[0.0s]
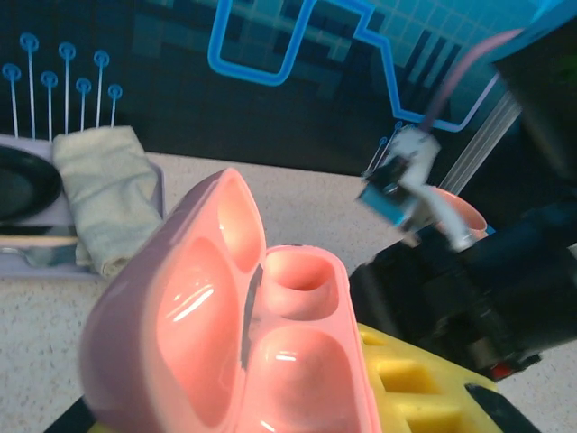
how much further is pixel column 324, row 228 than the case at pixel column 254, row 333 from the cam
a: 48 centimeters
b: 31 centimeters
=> a
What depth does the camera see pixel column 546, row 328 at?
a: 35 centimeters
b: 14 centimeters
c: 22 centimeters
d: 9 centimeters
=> b
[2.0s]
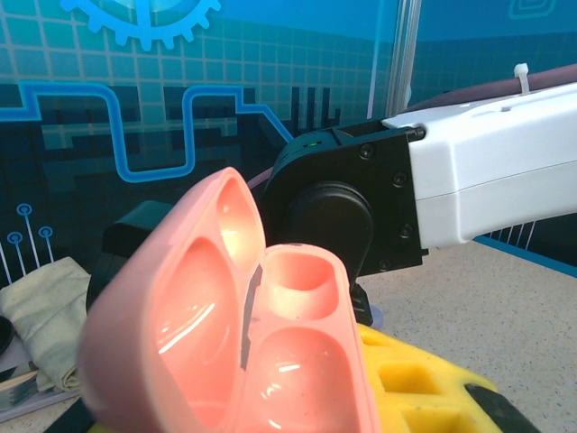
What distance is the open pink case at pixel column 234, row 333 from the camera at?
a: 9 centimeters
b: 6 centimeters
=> b
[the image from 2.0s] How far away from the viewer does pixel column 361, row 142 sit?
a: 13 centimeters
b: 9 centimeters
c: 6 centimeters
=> a
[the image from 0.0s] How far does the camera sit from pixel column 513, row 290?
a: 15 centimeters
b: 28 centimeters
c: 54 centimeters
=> a
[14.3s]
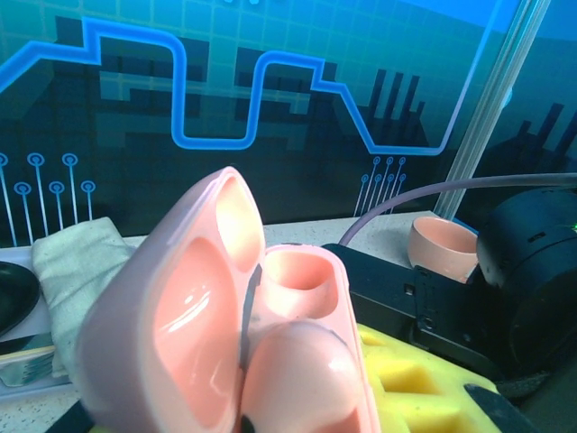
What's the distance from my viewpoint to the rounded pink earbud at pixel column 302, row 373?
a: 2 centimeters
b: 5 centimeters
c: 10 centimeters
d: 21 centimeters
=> b
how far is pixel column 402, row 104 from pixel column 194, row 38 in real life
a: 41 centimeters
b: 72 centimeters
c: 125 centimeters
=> a
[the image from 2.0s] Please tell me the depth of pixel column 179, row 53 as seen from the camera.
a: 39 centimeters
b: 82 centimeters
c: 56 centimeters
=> c
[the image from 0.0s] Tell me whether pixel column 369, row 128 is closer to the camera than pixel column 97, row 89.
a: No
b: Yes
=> a
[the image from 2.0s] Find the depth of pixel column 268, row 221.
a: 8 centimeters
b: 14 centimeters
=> b
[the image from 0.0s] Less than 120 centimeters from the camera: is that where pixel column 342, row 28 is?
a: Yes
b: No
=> a
